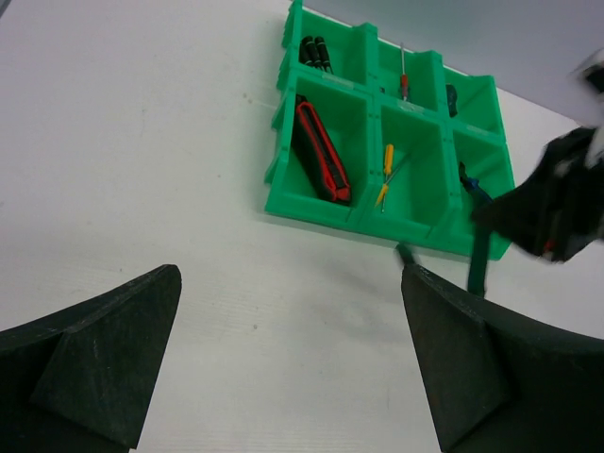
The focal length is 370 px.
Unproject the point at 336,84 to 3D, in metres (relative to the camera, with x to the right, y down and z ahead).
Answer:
(0.042, -0.191, 0.477)

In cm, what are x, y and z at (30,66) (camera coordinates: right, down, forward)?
(-31.7, -19.2, 42.3)

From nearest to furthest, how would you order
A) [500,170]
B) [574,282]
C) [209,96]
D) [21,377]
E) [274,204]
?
[21,377] < [274,204] < [209,96] < [500,170] < [574,282]

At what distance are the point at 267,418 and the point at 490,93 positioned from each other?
598mm

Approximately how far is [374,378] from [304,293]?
13.0cm

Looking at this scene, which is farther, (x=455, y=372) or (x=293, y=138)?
(x=293, y=138)

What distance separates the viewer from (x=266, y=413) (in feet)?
1.251

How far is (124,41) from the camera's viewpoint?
477 mm

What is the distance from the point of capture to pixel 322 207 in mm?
442

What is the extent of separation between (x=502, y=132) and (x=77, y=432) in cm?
64.7

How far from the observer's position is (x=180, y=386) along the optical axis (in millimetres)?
363

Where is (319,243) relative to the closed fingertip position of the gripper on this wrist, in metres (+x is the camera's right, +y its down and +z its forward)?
(0.025, -0.002, 0.325)

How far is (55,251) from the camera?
365 mm

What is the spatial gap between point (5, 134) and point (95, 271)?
179 mm

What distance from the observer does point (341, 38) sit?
594mm

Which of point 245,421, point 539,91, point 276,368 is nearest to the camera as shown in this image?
point 245,421

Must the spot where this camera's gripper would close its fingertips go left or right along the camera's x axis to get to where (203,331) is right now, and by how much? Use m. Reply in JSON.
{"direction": "left", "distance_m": 0.101}

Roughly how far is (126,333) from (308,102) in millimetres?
425

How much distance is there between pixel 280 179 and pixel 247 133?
0.119 meters

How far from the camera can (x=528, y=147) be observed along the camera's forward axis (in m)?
0.726

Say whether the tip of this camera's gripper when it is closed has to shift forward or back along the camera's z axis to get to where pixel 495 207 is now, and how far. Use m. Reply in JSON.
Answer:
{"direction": "forward", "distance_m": 0.185}

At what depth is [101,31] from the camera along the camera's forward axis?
47.1 centimetres

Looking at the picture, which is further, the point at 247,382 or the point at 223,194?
the point at 223,194

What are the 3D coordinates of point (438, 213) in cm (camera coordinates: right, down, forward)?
(17.9, -2.4, 49.2)

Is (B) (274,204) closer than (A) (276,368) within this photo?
No

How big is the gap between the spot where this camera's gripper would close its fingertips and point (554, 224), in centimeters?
24.0

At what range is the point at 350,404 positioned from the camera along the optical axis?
16.36 inches
